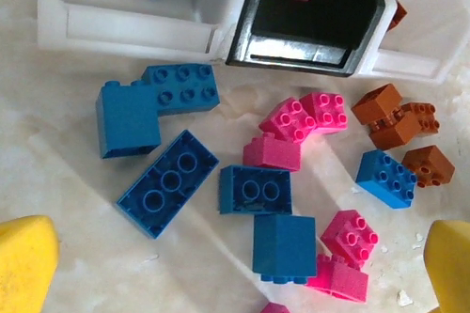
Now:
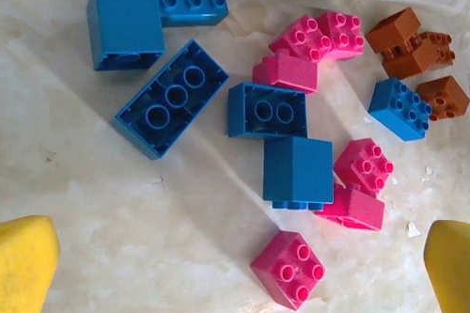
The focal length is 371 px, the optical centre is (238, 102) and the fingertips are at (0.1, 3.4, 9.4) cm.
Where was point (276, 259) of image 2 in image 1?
out of view
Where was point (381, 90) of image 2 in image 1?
[367, 161]
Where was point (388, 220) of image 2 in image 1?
[378, 289]
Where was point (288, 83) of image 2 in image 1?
[272, 164]
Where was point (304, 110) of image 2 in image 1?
[289, 187]
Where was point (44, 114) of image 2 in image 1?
[56, 200]
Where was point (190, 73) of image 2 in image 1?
[183, 160]
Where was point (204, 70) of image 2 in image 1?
[196, 155]
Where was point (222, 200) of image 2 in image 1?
[214, 274]
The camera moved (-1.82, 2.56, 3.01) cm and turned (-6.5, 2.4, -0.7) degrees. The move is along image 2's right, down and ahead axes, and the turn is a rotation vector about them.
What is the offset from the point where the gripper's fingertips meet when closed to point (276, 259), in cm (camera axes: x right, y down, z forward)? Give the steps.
Same point in image 1: out of view, so can't triangulate
Depth ≈ 21.3 cm
Right of the camera = (x - centre x) * depth / focal length = (276 - 238) * 21.3 / 371 = 2.2 cm
Down from the camera = (y - centre y) * depth / focal length = (259 - 102) * 21.3 / 371 = 9.0 cm
From the fingertips = (right, down, depth) - fingertips = (2.2, 9.0, 21.3) - (0.1, 3.4, 9.4) = (2.1, 5.6, 11.9) cm
Is that point where the fingertips would close? no
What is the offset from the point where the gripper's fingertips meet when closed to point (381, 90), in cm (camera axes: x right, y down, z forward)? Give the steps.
Same point in image 1: (367, 161)
Lens distortion: small
Without the rotation = (367, 161) rotated by (6.5, -2.4, 0.7) degrees = (348, 119)
Disparity in x = 348 - 381 = -33 px
Pixels from centre = 348 - 238 = 110 px
Depth = (focal length * move right - pixels from centre * move ahead) / disparity = (371 * (-1.82) - 110 * 3.01) / (-33) = (-675.22 - 331.1) / (-33) = -1006.32 / (-33) = 30.5 cm
Right of the camera = (x - centre x) * depth / focal length = (381 - 238) * 30.5 / 371 = 11.8 cm
Down from the camera = (y - centre y) * depth / focal length = (90 - 102) * 30.5 / 371 = -1.0 cm
From the fingertips = (right, down, depth) - fingertips = (11.8, -1.0, 30.5) - (0.1, 3.4, 9.4) = (11.7, -4.4, 21.1) cm
Is that point where the fingertips would close? no
